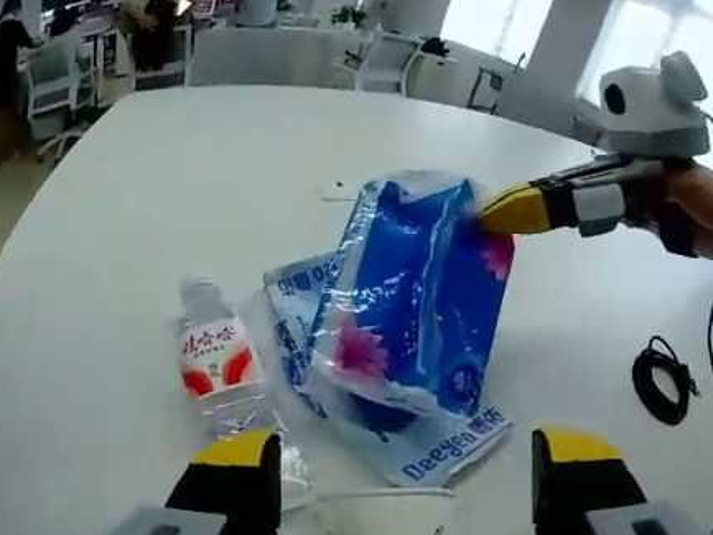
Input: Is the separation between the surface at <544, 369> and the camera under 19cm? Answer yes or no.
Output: No
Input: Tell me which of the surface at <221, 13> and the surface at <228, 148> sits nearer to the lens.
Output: The surface at <228, 148>, I think.
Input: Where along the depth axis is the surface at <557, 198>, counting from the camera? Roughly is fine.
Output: Maybe 19cm.
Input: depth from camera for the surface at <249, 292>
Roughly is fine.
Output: Roughly 30cm from the viewpoint.
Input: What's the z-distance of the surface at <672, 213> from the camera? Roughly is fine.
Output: Roughly 17cm from the viewpoint.
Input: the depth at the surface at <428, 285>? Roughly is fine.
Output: Estimated at 18cm.
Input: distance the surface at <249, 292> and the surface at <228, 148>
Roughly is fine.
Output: They're about 31cm apart.
